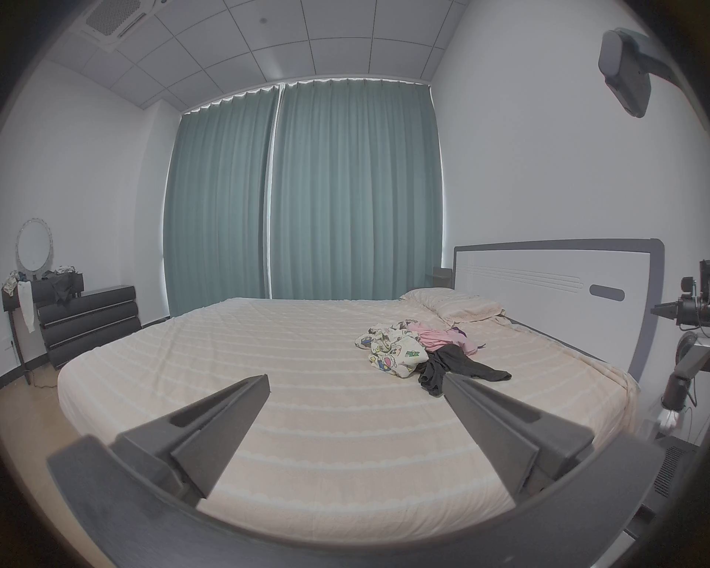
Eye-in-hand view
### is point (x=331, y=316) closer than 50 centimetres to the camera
no

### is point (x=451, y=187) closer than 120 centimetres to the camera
no

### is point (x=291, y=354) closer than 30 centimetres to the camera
no

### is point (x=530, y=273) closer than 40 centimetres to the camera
no

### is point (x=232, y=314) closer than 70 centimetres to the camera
no

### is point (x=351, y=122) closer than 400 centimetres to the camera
yes

